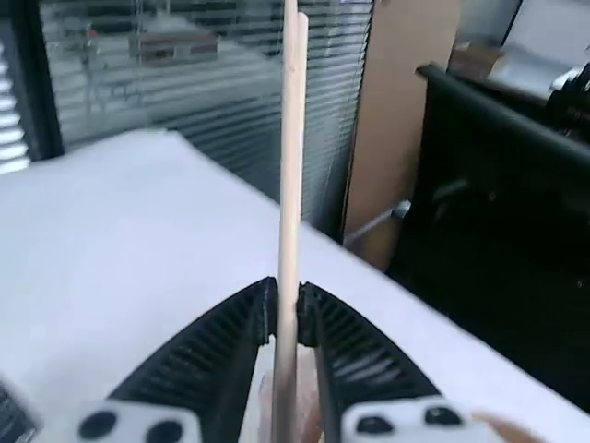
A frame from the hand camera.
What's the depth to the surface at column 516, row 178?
about 55.0 cm
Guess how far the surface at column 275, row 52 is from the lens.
about 89.3 cm
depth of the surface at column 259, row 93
about 91.1 cm
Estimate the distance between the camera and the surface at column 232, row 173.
about 95.1 cm
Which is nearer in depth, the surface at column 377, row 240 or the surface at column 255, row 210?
the surface at column 255, row 210
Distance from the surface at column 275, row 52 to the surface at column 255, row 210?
about 46.6 cm
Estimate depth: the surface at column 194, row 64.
about 76.8 cm
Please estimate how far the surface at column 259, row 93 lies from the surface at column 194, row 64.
about 17.8 cm
